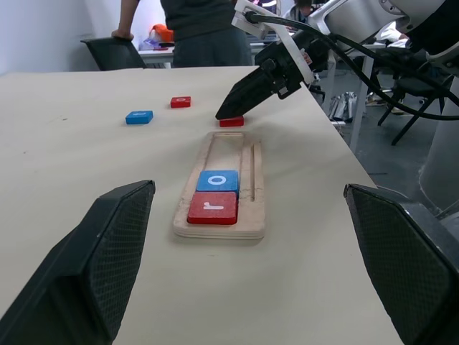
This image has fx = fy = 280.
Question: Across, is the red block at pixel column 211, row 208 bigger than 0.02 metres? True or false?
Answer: True

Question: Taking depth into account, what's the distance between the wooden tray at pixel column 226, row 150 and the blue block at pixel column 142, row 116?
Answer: 0.147 metres

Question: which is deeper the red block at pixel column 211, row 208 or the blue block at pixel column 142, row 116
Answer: The blue block

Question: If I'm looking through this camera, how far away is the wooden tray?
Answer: 0.271 metres

